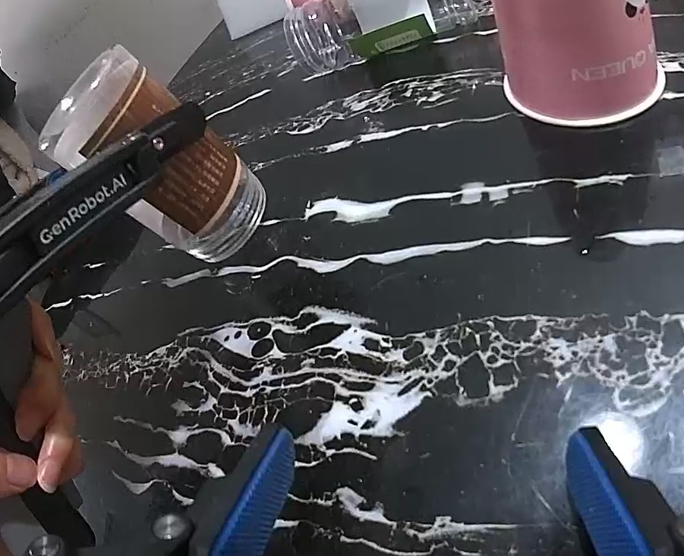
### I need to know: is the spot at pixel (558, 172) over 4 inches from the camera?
Yes

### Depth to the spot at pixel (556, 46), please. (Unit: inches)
I'd say 6.6 inches.

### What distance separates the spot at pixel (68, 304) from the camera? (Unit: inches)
The depth is 14.1 inches.

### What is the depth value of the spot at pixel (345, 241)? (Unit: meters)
Close to 0.222 meters.

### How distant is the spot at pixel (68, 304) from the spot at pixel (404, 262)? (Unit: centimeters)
Around 31.2 centimeters.

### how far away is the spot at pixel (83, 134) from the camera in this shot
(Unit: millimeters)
174 millimeters or so.

